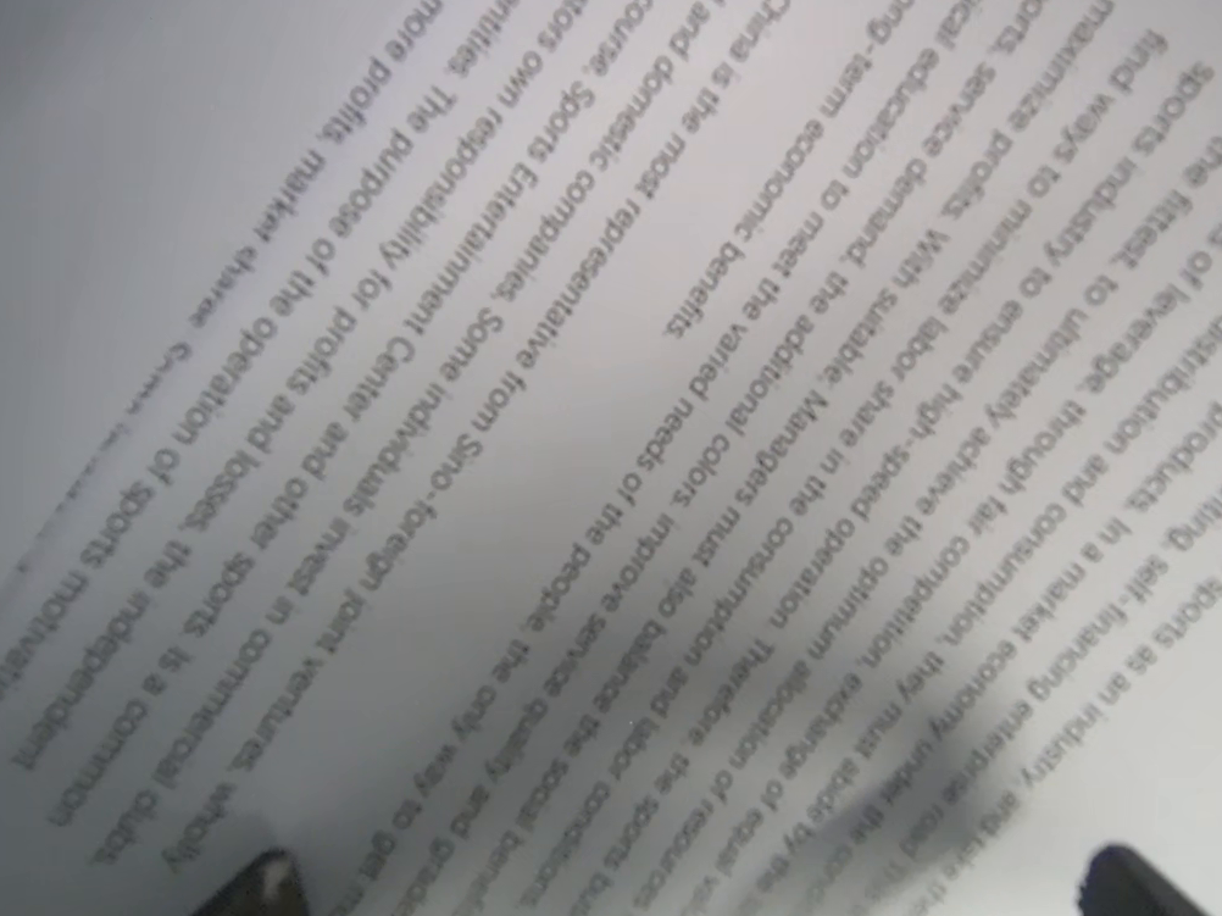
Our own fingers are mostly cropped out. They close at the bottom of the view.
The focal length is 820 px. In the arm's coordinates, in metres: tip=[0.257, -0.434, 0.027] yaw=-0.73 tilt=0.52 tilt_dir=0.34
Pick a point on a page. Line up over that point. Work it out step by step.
Page: pixel (1010, 353)
Where the gripper would land: (651, 836)
Error right in the picture ≈ 0.046 m
Error up in the picture ≈ 0.060 m
Picture right, in the arm's axes = (cos(yaw), sin(yaw)) = (cos(-0.73), sin(-0.73)) = (0.745, -0.667)
Picture up, in the arm's axes = (-sin(yaw), cos(yaw)) = (0.667, 0.745)
Move = error right · picture right + error up · picture up = 0.046 · (0.745, -0.667) + 0.060 · (0.667, 0.745) = (0.074, 0.014) m
Goal = tip + move = (0.257, -0.434) + (0.074, 0.014) = (0.331, -0.420) m
Length of the move = √(0.074² + 0.014²) = 0.075 m
Lined up already (within 0.02 m)? 0.075 ≥ 0.02, so no
